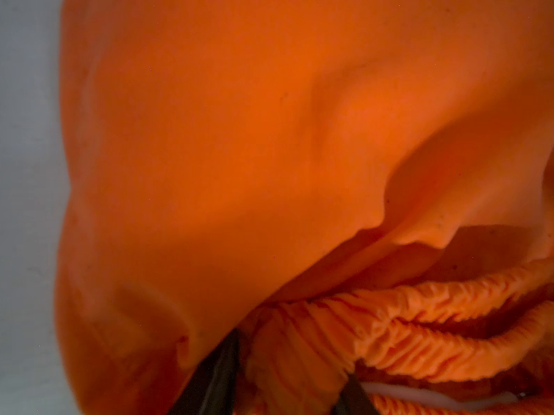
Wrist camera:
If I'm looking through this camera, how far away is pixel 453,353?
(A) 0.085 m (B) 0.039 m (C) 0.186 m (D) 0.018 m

A

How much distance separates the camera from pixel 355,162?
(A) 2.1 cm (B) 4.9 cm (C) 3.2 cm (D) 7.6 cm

D

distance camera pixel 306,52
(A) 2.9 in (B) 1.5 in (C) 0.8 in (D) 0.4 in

A

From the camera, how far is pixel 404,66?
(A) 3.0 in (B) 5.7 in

A

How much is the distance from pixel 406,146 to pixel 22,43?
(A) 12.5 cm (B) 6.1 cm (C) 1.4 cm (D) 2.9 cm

A

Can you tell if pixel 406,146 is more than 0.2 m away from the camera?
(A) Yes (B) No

B

